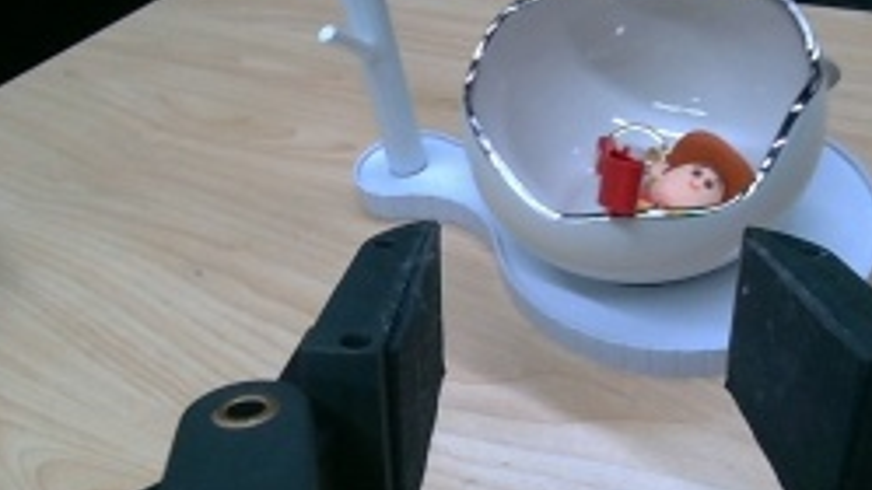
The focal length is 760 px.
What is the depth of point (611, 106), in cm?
35.5
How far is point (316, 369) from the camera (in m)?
0.073
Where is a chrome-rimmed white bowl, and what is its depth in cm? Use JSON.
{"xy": [667, 43], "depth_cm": 33.4}
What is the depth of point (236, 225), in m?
0.403
